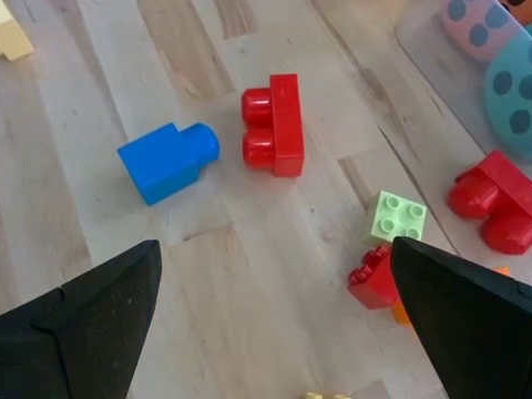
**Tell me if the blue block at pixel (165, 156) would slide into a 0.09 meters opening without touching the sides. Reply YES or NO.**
YES

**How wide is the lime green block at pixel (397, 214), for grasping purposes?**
0.034 meters

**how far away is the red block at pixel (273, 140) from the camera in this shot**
0.229 meters

